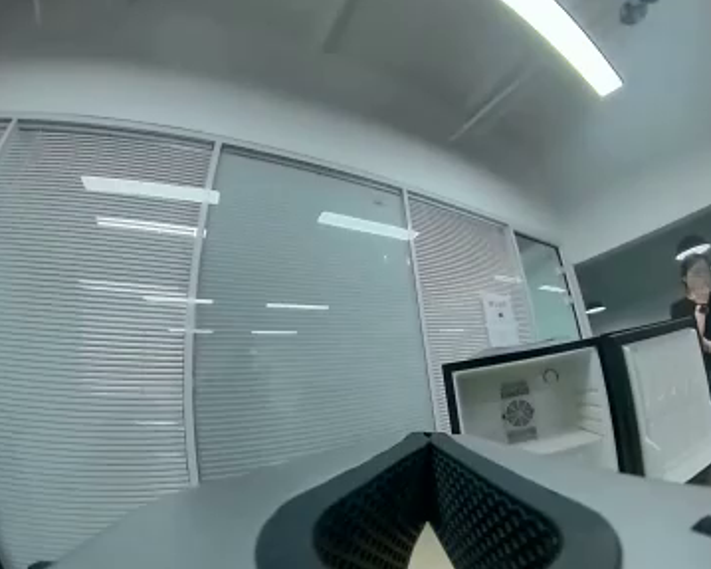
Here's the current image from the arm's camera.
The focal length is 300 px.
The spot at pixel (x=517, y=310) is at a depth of 200 cm.
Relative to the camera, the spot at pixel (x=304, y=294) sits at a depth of 139 cm.
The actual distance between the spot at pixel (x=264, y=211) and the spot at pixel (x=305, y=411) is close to 94 cm.
